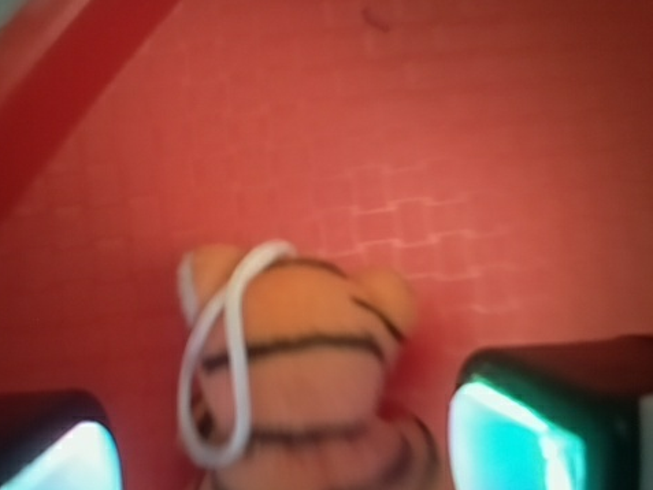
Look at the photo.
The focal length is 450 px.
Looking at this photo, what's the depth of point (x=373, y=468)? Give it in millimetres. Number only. 64
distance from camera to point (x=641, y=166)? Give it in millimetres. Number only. 110
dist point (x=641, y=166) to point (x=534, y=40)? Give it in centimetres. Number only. 4.0
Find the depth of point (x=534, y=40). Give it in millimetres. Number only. 108
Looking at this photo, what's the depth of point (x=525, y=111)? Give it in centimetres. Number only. 10.6
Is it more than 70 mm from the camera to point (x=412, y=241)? Yes.
